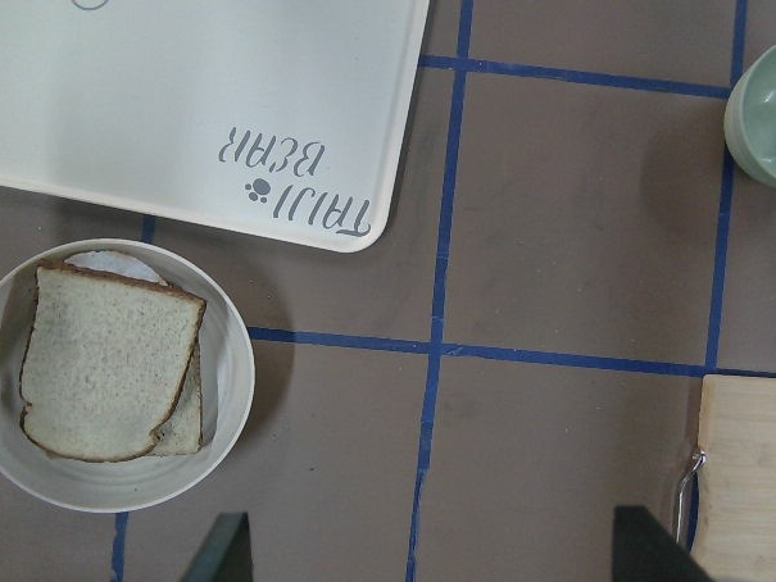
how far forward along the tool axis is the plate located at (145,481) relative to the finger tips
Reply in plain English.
The axial distance from the jaws to the plate located at (145,481) is 304 mm.
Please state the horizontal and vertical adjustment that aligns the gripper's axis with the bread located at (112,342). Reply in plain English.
To center the bread located at (112,342) on the tool axis, the gripper moves 214 mm left and 0 mm up.
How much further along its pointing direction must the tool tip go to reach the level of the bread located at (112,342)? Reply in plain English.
To be level with the bread located at (112,342), the gripper must still advance 283 mm.
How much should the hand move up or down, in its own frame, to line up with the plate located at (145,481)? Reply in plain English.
For the arm to point straight at the plate located at (145,481), its up/down shift in the end effector's frame is 115 mm down.
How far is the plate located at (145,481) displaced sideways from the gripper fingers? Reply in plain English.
With respect to the gripper tips, the lateral displacement of the plate located at (145,481) is 203 mm left.
